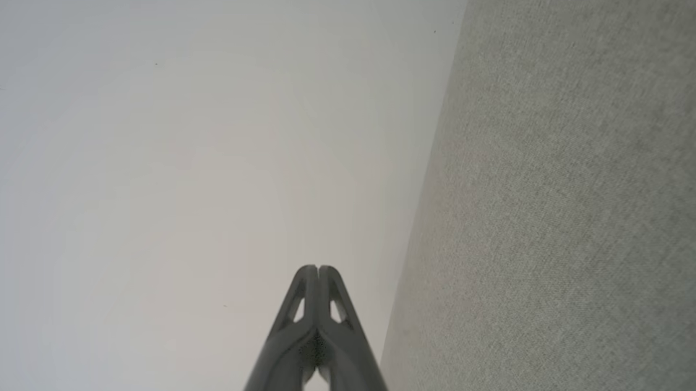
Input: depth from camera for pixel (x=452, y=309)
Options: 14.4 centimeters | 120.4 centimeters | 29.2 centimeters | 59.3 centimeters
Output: 29.2 centimeters
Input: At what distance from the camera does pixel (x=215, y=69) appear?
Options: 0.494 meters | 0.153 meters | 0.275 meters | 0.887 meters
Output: 0.494 meters
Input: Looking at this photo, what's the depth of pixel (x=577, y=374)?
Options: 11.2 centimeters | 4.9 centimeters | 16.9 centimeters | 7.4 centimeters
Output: 16.9 centimeters
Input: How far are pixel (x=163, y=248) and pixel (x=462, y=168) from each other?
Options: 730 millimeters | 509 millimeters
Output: 509 millimeters
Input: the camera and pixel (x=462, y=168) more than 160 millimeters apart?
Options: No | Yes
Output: Yes
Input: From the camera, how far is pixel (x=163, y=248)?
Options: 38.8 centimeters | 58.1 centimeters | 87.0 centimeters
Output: 58.1 centimeters
